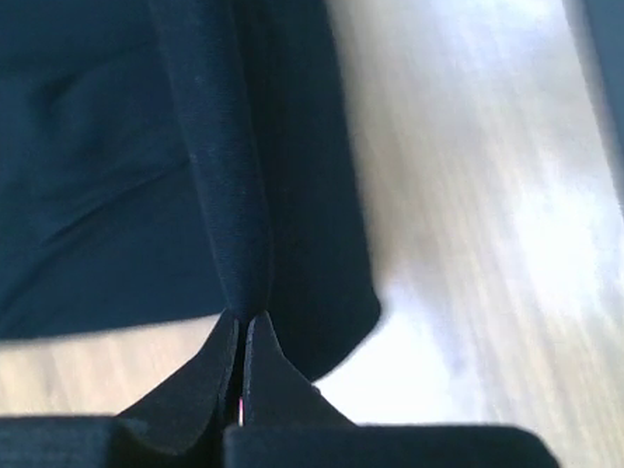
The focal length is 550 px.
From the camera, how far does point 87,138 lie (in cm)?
35.8

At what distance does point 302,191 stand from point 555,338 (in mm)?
173

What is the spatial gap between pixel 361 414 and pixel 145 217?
0.191 meters

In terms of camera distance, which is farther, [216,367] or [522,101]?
[522,101]

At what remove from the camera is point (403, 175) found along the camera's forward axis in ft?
1.116

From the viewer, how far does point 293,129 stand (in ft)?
1.061

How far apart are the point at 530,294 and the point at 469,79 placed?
13.2 cm

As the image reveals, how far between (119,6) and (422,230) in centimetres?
24.0

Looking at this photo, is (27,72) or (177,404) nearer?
(177,404)

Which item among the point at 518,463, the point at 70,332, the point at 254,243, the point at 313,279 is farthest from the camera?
the point at 70,332

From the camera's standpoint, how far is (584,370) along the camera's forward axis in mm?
345

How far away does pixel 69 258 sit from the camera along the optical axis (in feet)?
1.220

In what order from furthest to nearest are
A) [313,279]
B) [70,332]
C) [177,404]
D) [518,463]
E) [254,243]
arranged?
[70,332], [313,279], [254,243], [177,404], [518,463]

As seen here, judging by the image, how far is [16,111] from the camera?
366 mm

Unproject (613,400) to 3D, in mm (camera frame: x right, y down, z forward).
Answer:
(185, 103, 346)

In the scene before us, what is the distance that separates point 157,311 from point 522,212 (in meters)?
0.239

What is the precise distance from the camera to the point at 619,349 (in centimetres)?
34.3

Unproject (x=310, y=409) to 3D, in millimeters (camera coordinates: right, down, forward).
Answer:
(0, 26, 81)

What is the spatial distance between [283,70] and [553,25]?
0.153 metres

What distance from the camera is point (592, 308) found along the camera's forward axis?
32.8cm

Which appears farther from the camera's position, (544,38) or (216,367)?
(544,38)

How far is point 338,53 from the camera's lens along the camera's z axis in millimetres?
339

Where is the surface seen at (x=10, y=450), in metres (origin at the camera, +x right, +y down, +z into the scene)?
(-0.018, 0.013, 0.031)
